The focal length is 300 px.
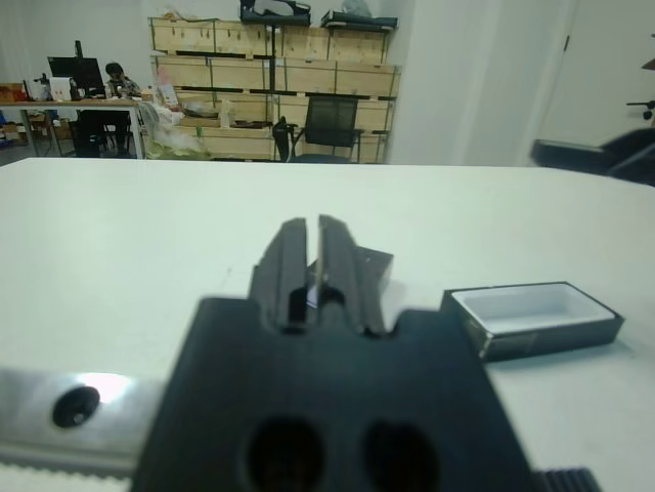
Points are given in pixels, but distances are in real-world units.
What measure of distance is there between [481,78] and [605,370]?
8.669ft

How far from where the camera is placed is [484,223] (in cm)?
40.1

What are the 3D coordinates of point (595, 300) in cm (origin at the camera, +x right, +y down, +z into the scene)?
(20.6, 3.8, 21.4)

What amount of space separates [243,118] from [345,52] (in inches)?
40.56

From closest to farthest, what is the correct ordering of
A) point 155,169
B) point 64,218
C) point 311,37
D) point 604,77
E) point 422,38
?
point 64,218 → point 155,169 → point 604,77 → point 422,38 → point 311,37

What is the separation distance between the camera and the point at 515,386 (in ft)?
0.57

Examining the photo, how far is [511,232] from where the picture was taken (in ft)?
1.25

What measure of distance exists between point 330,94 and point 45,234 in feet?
7.92

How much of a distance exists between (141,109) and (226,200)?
2330 mm

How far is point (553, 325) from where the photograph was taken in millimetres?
190

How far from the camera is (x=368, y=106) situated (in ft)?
8.34

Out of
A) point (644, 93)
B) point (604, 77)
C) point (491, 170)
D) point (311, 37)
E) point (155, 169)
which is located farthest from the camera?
point (311, 37)

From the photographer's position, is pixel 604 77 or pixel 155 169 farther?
pixel 604 77

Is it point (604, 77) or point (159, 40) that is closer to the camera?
point (604, 77)

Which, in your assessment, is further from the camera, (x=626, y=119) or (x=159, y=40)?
(x=159, y=40)

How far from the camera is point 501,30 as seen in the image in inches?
80.89

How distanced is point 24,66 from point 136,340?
4587 mm

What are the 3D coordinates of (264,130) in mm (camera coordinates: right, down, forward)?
(-383, -996, 2572)

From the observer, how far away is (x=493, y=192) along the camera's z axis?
0.55 meters

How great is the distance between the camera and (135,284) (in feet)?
0.81

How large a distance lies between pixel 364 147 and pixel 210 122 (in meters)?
1.34

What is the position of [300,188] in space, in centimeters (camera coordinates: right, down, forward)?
(-1.6, -10.3, 51.9)

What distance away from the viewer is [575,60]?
1.88 metres
